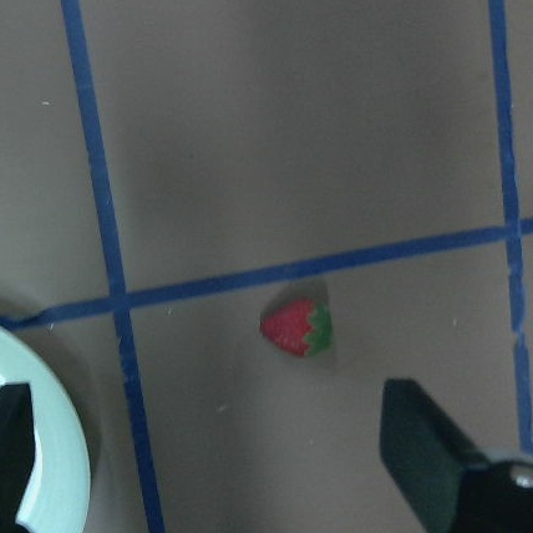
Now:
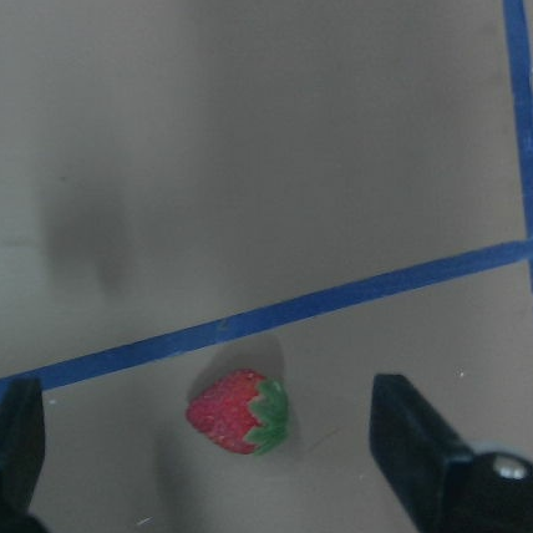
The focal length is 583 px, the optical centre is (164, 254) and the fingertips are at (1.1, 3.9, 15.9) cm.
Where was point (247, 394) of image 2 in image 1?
[305, 310]
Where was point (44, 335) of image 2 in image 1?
[168, 264]
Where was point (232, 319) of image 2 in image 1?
[294, 264]
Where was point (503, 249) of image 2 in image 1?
[487, 231]
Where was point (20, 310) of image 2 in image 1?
[154, 246]
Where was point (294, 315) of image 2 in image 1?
[337, 265]
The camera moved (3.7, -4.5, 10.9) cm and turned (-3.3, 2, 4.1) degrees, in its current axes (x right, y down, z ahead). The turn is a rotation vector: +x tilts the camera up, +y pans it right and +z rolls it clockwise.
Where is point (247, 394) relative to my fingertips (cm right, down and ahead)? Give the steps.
Same point in image 1: (305, 310)
Lens distortion: small
With the camera's turn undone = (305, 310) rotated by (3.3, -2, -4.1) degrees = (286, 267)
Parallax in y = 267 − 394 = -127 px
Pixels from centre = 267 − 254 = 13 px
Depth = (focal length × move down − pixels from centre × move ahead) ÷ parallax = (583 × (-4.5) − 13 × 10.9) ÷ (-127) = (-2623.5 − 141.7) ÷ (-127) = -2765.2 ÷ (-127) = 21.8 cm
Right of the camera = (x − centre x) × depth ÷ focal length = (247 − 164) × 21.8 ÷ 583 = 3.1 cm
Down from the camera = (y − centre y) × depth ÷ focal length = (394 − 254) × 21.8 ÷ 583 = 5.2 cm
From the fingertips = (right, down, depth) − fingertips = (3.1, 5.2, 21.8) − (1.1, 3.9, 15.9) = (2.0, 1.3, 5.9) cm
Between the fingers? no
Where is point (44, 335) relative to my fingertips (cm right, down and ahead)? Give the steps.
Same point in image 1: (168, 264)
Lens distortion: small
With the camera's turn undone = (168, 264) rotated by (3.3, -2, -4.1) degrees = (147, 231)
Parallax in y = 231 − 335 = -104 px
Pixels from centre = 231 − 254 = -23 px
Depth = (focal length × move down − pixels from centre × move ahead) ÷ parallax = (583 × (-4.5) − (-23) × 10.9) ÷ (-104) = (-2623.5 − (-250.7)) ÷ (-104) = -2372.8 ÷ (-104) = 22.8 cm
Right of the camera = (x − centre x) × depth ÷ focal length = (44 − 164) × 22.8 ÷ 583 = -4.7 cm
Down from the camera = (y − centre y) × depth ÷ focal length = (335 − 254) × 22.8 ÷ 583 = 3.2 cm
From the fingertips = (right, down, depth) − fingertips = (-4.7, 3.2, 22.8) − (1.1, 3.9, 15.9) = (-5.8, -0.7, 6.9) cm
Between the fingers? no
